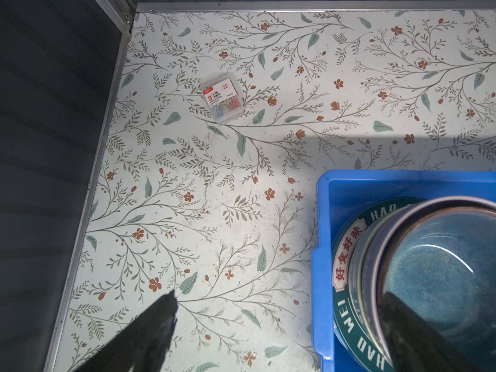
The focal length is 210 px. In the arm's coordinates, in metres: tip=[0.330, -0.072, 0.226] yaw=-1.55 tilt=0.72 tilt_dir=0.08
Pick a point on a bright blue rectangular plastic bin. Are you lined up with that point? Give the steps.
Bright blue rectangular plastic bin: pixel (495, 188)
Spot straight below the gripper: (281, 264)
Offset right in the picture ~ 0.234 m
Offset up in the picture ~ 0.078 m
Picture right, in the arm's axes = (cos(yaw), sin(yaw)) = (cos(-1.55), sin(-1.55)) = (0.021, -1.000)
Picture up, in the arm's axes = (-sin(yaw), cos(yaw)) = (1.000, 0.021)
Move = offset right * picture right + offset up * picture up = 0.234 * (0.021, -1.000) + 0.078 * (1.000, 0.021) = (0.083, -0.232) m
Goal = tip + move = (0.330, -0.072) + (0.083, -0.232) = (0.413, -0.304) m
Length of the move = sqrt(0.083**2 + (-0.232)**2) = 0.246 m
Lined up (within 0.02 m)? 0.246 >= 0.02, so no
